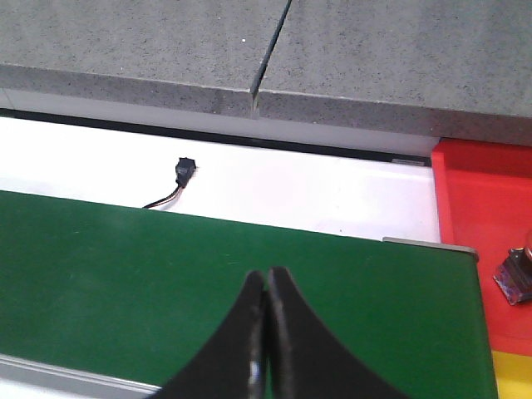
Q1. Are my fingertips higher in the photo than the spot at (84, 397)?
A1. Yes.

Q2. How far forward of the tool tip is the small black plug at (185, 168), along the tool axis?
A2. 15.1 in in the pointing direction.

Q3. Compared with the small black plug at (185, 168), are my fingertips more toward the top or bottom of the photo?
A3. The fingertips are nearer the bottom of the photo than the small black plug at (185, 168).

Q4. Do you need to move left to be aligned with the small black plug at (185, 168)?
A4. Yes

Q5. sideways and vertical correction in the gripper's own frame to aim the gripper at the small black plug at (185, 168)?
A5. The gripper should go 4.0 in to the left and 3.2 in down.

